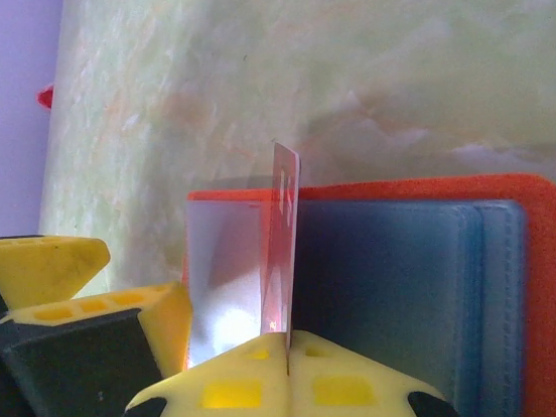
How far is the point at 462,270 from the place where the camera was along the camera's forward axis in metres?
0.084

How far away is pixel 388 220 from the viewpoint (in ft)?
0.325

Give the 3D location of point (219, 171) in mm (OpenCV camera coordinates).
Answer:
(-26, -16, 173)

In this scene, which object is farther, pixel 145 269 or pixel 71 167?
pixel 71 167

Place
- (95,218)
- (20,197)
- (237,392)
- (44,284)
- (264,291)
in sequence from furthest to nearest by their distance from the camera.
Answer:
1. (20,197)
2. (95,218)
3. (44,284)
4. (264,291)
5. (237,392)

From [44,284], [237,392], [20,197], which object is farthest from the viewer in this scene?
[20,197]

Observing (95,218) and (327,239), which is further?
(95,218)

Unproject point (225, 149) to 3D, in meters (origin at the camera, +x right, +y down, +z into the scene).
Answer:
(-0.023, -0.026, 0.171)

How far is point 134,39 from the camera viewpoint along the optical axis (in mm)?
270

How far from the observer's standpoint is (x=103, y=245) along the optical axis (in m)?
0.233

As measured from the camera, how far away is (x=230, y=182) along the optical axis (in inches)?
6.53

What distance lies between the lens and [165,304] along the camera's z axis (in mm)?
140

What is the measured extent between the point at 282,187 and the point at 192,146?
0.274 feet

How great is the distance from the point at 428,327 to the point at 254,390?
4.4 cm

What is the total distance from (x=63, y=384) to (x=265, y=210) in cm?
8.1

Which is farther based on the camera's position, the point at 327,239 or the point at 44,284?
the point at 44,284

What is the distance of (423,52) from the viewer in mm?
100

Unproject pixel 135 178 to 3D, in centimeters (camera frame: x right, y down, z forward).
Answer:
(-9.1, -1.9, 25.0)

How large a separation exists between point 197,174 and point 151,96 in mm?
83

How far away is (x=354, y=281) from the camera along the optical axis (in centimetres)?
10.7

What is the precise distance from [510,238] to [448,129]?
1.19 inches

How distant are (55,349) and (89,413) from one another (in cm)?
2.4

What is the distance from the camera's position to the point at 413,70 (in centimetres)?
10.2
